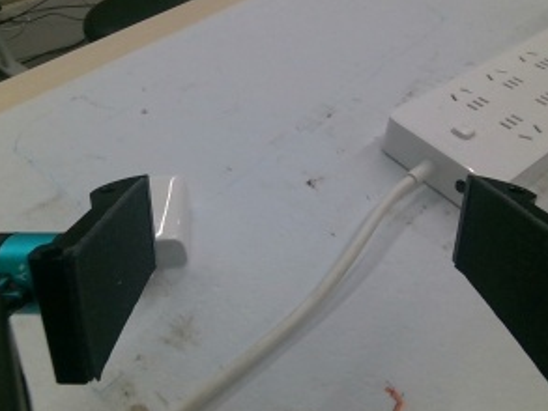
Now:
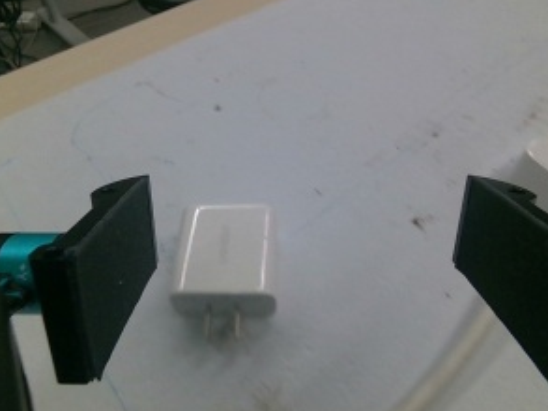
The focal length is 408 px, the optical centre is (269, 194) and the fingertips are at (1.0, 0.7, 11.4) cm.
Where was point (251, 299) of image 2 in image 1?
[162, 246]
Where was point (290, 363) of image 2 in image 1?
[202, 298]
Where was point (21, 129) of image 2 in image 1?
out of view
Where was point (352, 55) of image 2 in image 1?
[262, 59]
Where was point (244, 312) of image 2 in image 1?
[163, 264]
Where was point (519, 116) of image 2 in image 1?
[399, 95]
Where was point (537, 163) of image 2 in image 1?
[400, 125]
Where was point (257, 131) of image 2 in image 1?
[178, 126]
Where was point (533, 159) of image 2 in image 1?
[397, 122]
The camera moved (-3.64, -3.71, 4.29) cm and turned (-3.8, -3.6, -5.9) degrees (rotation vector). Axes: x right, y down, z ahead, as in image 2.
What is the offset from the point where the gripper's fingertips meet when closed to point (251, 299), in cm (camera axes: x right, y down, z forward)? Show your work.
Same point in image 1: (162, 246)
Lens distortion: small
Without the rotation = (162, 246) rotated by (3.8, 3.6, 5.9) degrees = (186, 208)
Shift in y = 208 - 299 = -91 px
Pixels from centre = 208 - 194 = 14 px
Depth = (focal length · move down - pixels from centre · move ahead) / shift = (408 · (-3.71) - 14 · 4.29) / (-91) = (-1513.68 - 60.06) / (-91) = -1573.74 / (-91) = 17.3 cm
Right of the camera = (x - centre x) · depth / focal length = (251 - 269) · 17.3 / 408 = -0.8 cm
Down from the camera = (y - centre y) · depth / focal length = (299 - 194) · 17.3 / 408 = 4.5 cm
Offset = (right, down, depth) - fingertips = (-0.8, 4.5, 17.3) - (1.0, 0.7, 11.4) = (-1.8, 3.8, 5.9) cm
Between the fingers? no
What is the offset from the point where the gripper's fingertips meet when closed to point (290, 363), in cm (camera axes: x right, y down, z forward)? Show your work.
Same point in image 1: (202, 298)
Lens distortion: small
Without the rotation = (202, 298) rotated by (3.8, 3.6, 5.9) degrees = (220, 263)
Shift in y = 263 - 363 = -100 px
Pixels from centre = 263 - 194 = 69 px
Depth = (focal length · move down - pixels from centre · move ahead) / shift = (408 · (-3.71) - 69 · 4.29) / (-100) = (-1513.68 - 296.01) / (-100) = -1809.69 / (-100) = 18.1 cm
Right of the camera = (x - centre x) · depth / focal length = (290 - 269) · 18.1 / 408 = 0.9 cm
Down from the camera = (y - centre y) · depth / focal length = (363 - 194) · 18.1 / 408 = 7.5 cm
Offset = (right, down, depth) - fingertips = (0.9, 7.5, 18.1) - (1.0, 0.7, 11.4) = (-0.1, 6.8, 6.7) cm
Between the fingers? no
